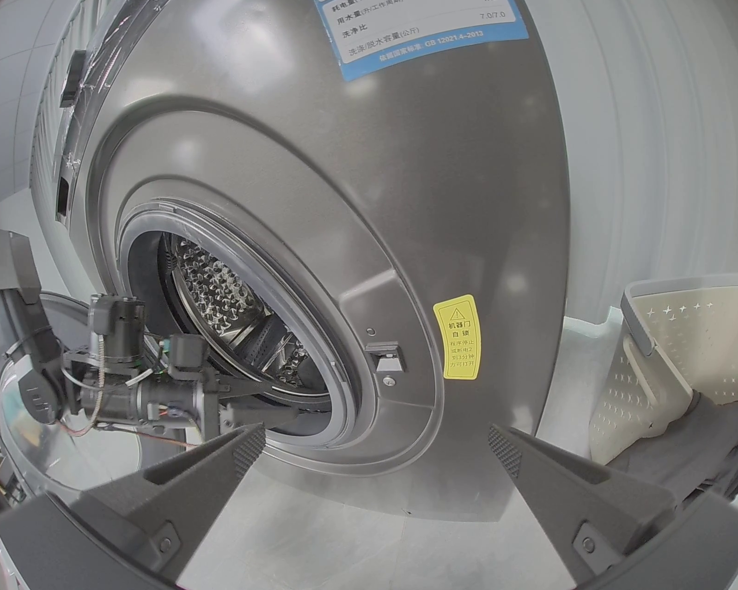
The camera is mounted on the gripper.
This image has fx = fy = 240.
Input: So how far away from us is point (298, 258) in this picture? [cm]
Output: 12.7
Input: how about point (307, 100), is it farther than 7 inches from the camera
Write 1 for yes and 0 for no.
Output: 0
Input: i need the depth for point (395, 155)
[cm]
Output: 8.1
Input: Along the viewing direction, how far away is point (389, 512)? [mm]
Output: 372
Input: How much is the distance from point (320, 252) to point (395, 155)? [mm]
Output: 59
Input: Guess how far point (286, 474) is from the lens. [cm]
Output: 40.4
